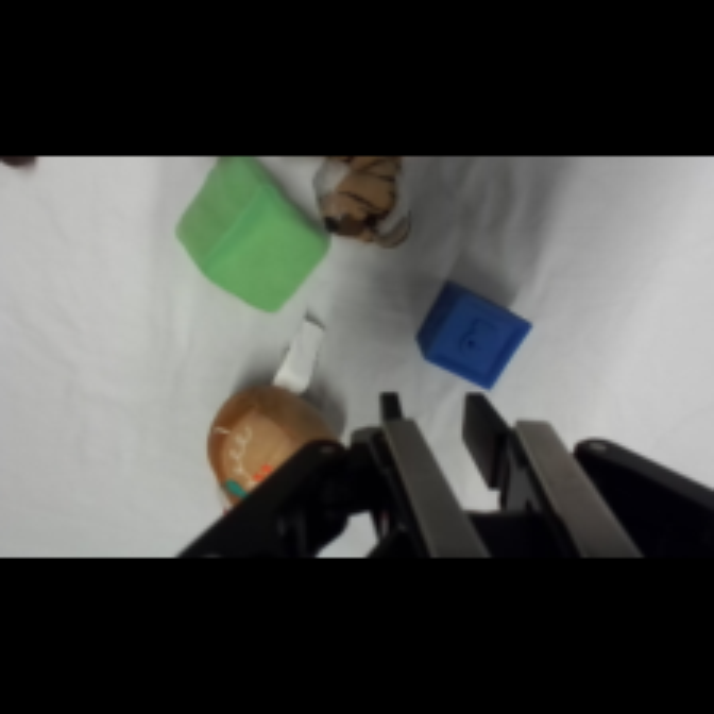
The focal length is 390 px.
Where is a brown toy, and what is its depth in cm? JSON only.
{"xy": [361, 196], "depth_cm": 24.2}
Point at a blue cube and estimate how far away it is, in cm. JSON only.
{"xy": [473, 336], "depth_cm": 26.0}
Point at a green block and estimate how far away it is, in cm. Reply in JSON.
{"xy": [253, 234], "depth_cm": 25.2}
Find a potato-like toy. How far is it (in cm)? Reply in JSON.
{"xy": [262, 438], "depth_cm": 26.6}
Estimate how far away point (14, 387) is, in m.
0.343
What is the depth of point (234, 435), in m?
0.268
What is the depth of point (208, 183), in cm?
27.6
